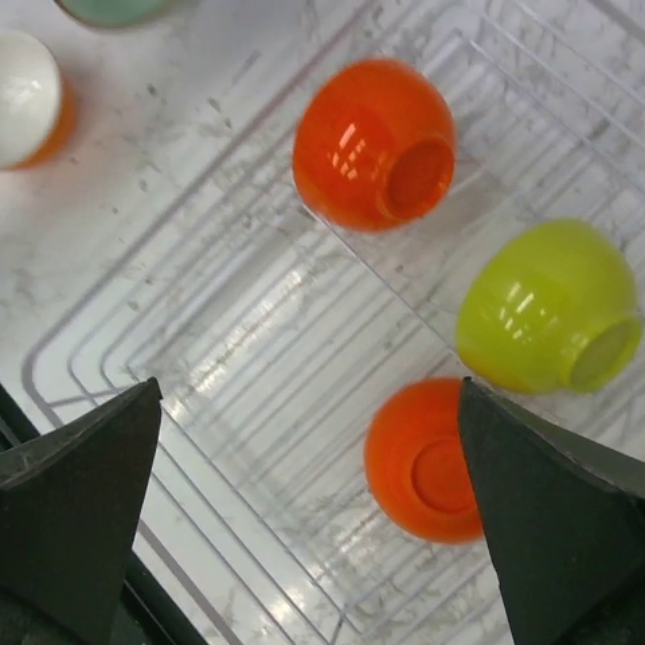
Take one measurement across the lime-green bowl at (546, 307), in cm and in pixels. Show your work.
Physical size ≈ 9.6 cm
Edges: (493, 259), (612, 378)
Size in pixels = √((612 − 493)² + (378 − 259)²) = 168 px
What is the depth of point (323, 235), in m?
0.419
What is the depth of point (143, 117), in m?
0.457
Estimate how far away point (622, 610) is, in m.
0.072
